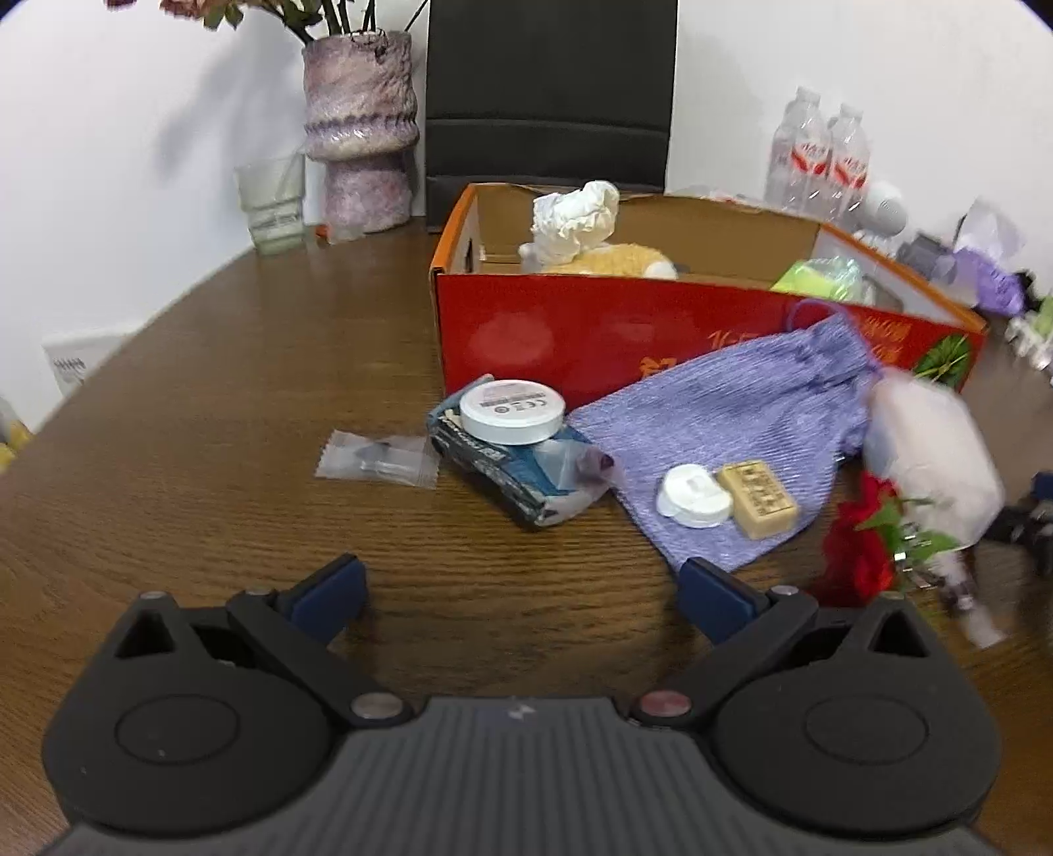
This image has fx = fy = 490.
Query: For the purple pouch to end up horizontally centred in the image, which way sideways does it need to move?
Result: Left
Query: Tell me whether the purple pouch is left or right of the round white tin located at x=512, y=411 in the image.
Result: Right
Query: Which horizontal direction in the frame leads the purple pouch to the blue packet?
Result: Left
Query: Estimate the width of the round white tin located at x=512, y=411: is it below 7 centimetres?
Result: Yes
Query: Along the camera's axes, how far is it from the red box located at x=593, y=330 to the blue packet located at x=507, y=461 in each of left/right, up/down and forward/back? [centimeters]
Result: Left: 3.5 centimetres, down: 5.4 centimetres, back: 2.8 centimetres
